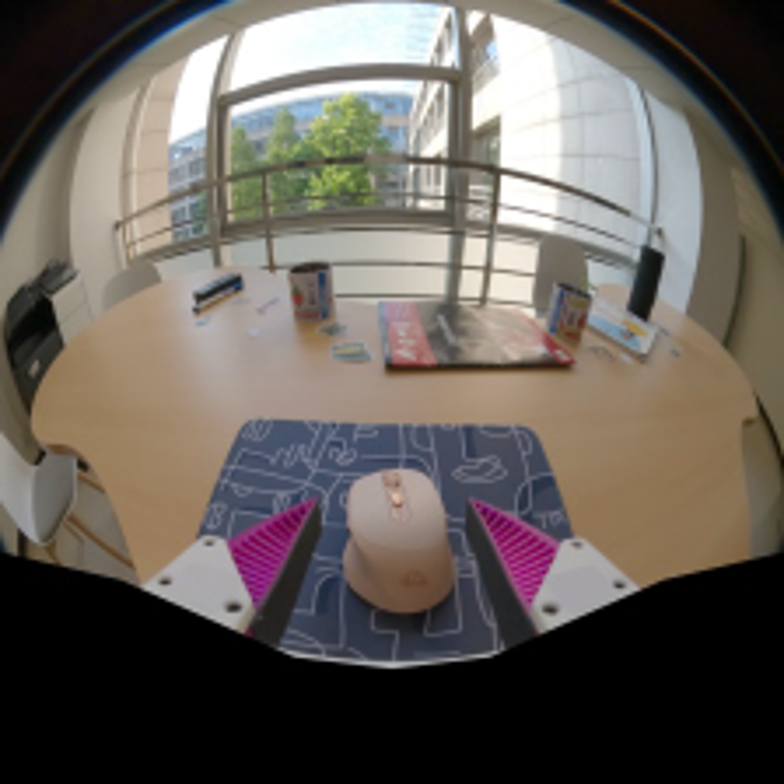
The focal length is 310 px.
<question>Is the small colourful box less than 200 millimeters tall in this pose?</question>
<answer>yes</answer>
